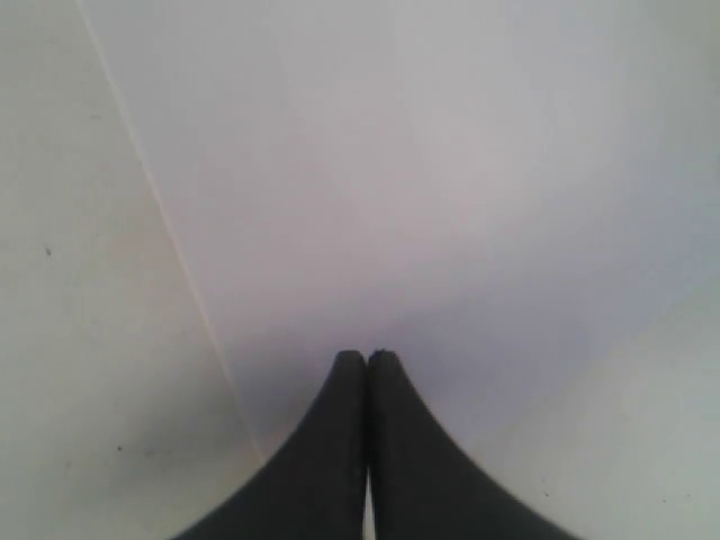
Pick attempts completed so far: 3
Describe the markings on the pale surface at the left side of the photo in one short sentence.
It has a few small dark specks scattered across it.
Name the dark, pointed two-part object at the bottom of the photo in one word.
Gripper
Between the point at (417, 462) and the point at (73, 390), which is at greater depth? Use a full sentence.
Checking the point at (417, 462) against the point at (73, 390), the farther from the camera turns out to be the point at (73, 390).
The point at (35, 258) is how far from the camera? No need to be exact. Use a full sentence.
The point at (35, 258) is at a depth of 0.10 meters.
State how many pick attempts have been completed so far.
3 pick attempts
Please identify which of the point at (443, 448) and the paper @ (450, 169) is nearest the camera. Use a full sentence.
In the comparison between the point at (443, 448) and the paper @ (450, 169), the closer to the camera is the point at (443, 448).
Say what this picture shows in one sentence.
A dark two-fingered gripper points at a pale, speckled surface with a large, plain whitish sheet-like area on it.
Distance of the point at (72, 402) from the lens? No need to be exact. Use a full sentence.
The camera depth at the point at (72, 402) is 0.10 meters.
